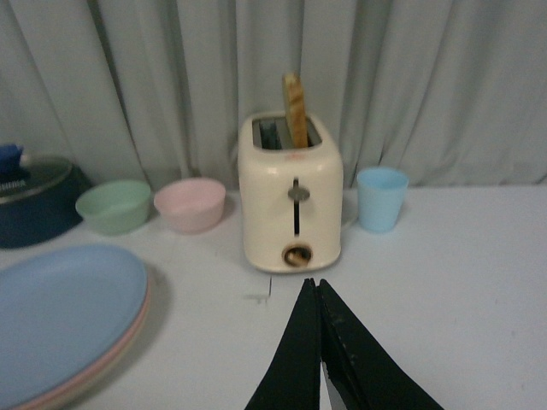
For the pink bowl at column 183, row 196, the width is 110 mm.
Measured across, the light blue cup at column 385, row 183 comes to 64 mm.
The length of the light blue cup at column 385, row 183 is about 104 mm.
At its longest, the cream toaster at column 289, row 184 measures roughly 206 mm.
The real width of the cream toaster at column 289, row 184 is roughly 122 mm.
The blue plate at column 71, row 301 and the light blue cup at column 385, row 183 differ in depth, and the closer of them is the blue plate.
